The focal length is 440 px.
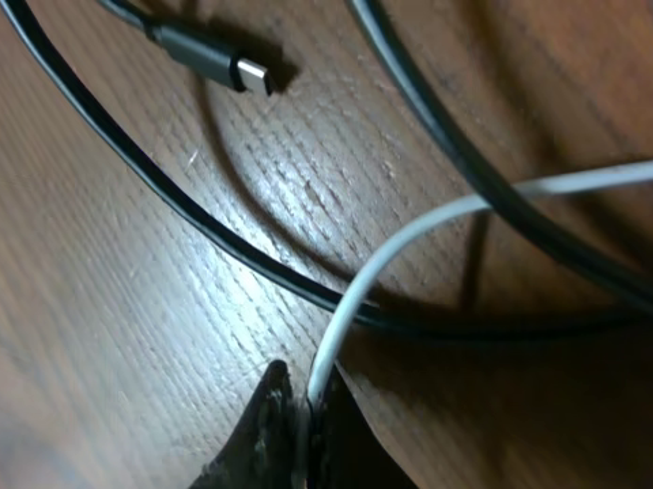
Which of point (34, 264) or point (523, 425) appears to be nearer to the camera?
point (523, 425)

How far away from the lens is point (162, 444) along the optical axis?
135mm

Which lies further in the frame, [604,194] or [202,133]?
[202,133]

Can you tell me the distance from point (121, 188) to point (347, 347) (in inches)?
3.00

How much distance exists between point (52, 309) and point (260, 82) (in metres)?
0.109

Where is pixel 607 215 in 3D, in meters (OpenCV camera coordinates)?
(0.049, -0.005, 0.081)

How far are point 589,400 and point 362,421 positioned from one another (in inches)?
1.96

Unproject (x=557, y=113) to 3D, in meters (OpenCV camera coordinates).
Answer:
(0.041, -0.023, 0.081)

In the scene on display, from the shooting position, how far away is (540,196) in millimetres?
82

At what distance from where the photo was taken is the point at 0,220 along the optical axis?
14.3 cm

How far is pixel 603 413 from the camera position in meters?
0.089

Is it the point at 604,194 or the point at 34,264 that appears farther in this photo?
the point at 34,264

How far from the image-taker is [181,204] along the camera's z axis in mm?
103

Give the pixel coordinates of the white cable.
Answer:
(567, 182)

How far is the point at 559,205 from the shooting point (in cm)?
8.4

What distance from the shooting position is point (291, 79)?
9.7 centimetres

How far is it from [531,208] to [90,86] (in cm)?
11.4

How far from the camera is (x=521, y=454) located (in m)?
0.096
